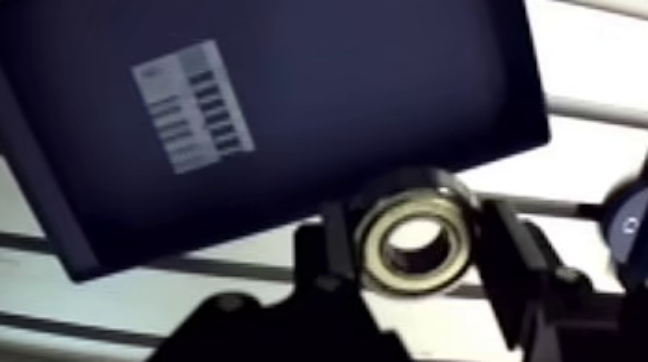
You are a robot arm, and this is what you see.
Prompt: How far is the spot at pixel (138, 138) from me, looking through this camera? (in cm) No need to be exact.
Response: 29 cm.

Prompt: Depth of the spot at pixel (218, 301) from the viewer? (in cm) No need to be exact.
Response: 13 cm.

Prompt: Which is closer: the spot at pixel (333, 164), the spot at pixel (49, 346)?
Response: The spot at pixel (333, 164).

Prompt: Need depth of the spot at pixel (104, 145) from the camera. (in cm) No need to be exact.
Response: 29 cm.

Prompt: How far off is the spot at pixel (450, 119) from whoever took this picture? (in cm) No need to be exact.
Response: 29 cm.

